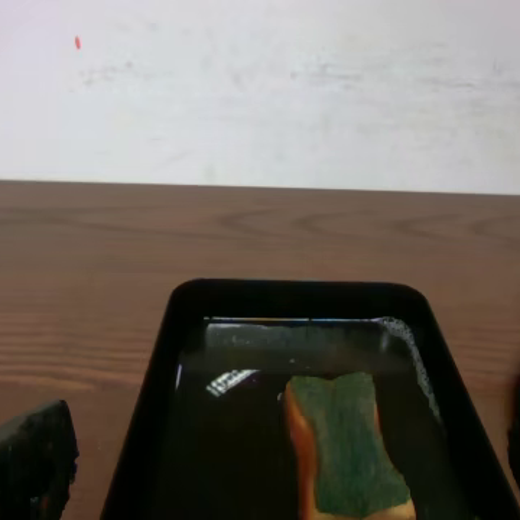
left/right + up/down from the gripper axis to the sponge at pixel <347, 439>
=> 2.9 cm to the right, then 12.4 cm down
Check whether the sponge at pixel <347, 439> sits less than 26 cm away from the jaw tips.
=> yes
